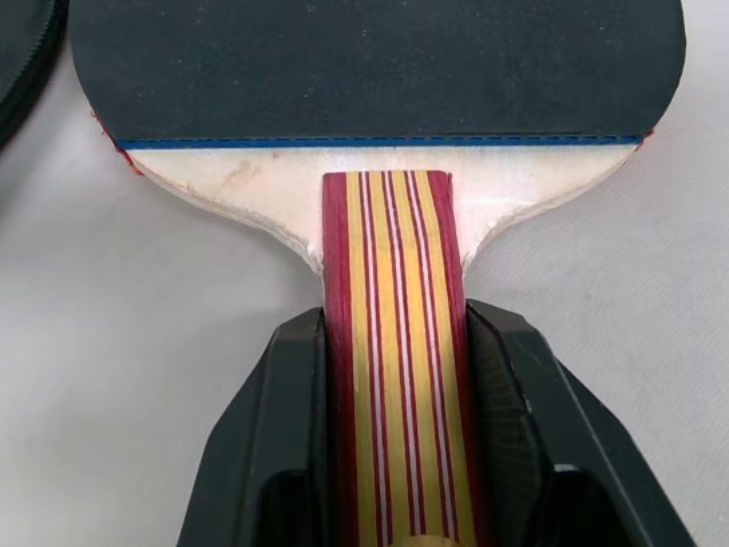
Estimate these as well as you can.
the table tennis paddle at [375, 48] depth: 0.119 m
distance camera to the spot at pixel [262, 71]: 0.115 m
the spot at pixel [252, 393] camera distance: 0.069 m
the spot at pixel [155, 360] to the spot at pixel [491, 534] dist: 0.074 m
dist the table tennis paddle at [375, 48] to the spot at pixel [262, 71]: 0.026 m
the spot at pixel [360, 122] depth from viewpoint: 0.114 m
